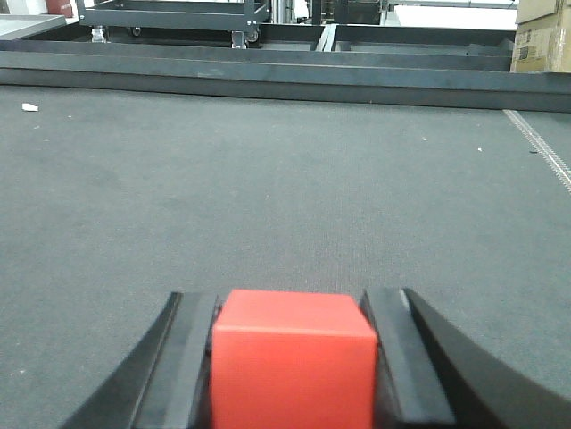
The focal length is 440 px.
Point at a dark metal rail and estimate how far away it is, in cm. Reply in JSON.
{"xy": [285, 75], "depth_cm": 95.4}
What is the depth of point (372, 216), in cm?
59.6
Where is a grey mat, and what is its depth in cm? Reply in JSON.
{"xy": [268, 180], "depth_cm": 68.2}
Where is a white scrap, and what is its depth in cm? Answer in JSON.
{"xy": [30, 107], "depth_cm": 93.0}
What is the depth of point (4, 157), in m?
0.74
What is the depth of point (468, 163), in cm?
72.6
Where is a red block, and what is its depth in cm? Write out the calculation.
Position in the image: (293, 372)
Edges: (211, 359), (376, 359)
Size in the image = 376 - 211 = 165 px
Actual size ≈ 3.3 cm
Depth = focal length × actual size / size in the image = 440 × 3.3 / 165 = 8.8 cm
